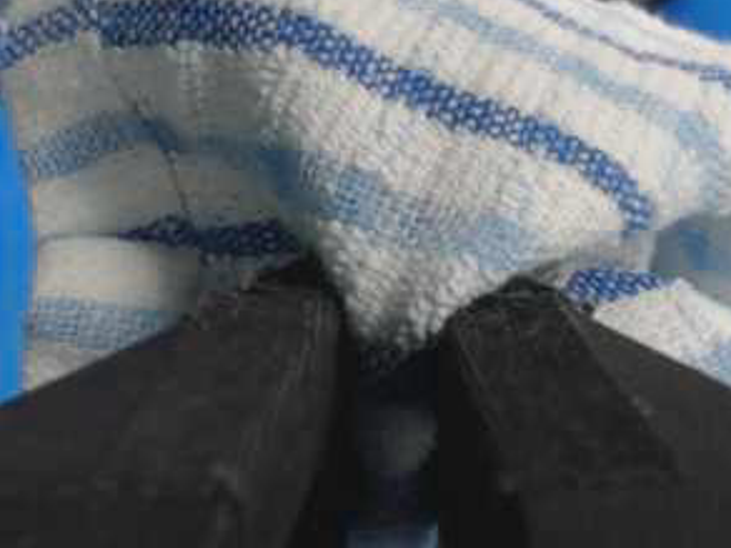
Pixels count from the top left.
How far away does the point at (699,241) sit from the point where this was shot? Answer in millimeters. 145 mm
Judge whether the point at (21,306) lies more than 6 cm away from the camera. Yes
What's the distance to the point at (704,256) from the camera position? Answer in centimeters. 14.6 cm
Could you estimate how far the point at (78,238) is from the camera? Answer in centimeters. 14.3 cm
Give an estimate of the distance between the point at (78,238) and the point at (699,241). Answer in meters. 0.056 m
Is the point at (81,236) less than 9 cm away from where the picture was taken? No
